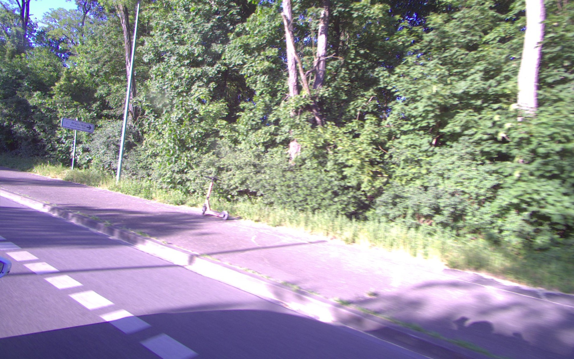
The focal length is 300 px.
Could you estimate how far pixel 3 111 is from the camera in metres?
19.5

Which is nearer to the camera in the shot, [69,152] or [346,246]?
[346,246]

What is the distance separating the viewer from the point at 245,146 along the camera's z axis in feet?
40.3

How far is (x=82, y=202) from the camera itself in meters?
9.37

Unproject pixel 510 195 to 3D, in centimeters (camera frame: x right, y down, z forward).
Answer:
(504, 17, 669)

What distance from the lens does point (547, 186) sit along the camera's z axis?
21.5ft

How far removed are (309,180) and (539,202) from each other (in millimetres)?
5922

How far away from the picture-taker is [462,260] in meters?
6.09

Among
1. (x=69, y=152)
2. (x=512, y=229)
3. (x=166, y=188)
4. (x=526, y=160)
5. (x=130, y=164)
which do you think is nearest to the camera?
(x=526, y=160)

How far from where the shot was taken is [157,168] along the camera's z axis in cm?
1255

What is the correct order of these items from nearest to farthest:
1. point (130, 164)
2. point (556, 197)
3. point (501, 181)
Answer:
1. point (556, 197)
2. point (501, 181)
3. point (130, 164)

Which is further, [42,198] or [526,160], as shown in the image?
[42,198]

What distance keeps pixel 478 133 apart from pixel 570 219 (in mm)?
3971

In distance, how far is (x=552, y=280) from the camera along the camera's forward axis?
17.8 feet

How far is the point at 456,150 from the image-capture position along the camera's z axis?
865 centimetres

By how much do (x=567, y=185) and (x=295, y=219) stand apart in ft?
21.2

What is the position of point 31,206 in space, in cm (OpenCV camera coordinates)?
(-768, 54, 881)

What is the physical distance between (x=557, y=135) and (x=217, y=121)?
11.5 meters

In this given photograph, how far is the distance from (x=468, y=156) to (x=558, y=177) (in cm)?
208

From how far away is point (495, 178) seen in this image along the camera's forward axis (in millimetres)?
7732

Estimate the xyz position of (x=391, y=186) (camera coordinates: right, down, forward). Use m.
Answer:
(2.94, -0.02, 8.44)

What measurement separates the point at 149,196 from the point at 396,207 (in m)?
9.03

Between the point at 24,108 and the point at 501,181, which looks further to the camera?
the point at 24,108
